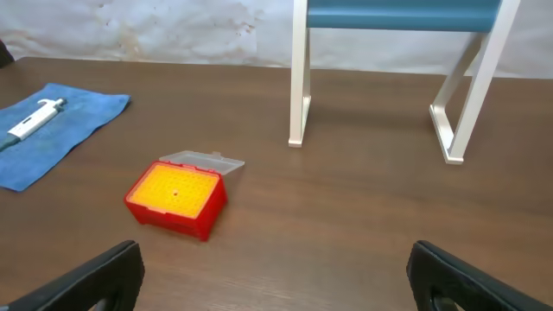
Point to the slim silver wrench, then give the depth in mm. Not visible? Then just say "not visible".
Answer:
not visible
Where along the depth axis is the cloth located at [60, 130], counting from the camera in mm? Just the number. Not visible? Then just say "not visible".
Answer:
620
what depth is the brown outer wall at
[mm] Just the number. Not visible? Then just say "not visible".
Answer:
not visible
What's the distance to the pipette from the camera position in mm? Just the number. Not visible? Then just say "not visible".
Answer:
609
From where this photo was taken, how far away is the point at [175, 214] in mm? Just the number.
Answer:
379
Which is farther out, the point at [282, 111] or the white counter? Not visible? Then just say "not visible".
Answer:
not visible
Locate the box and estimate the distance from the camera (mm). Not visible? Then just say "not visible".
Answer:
[177, 199], 398mm
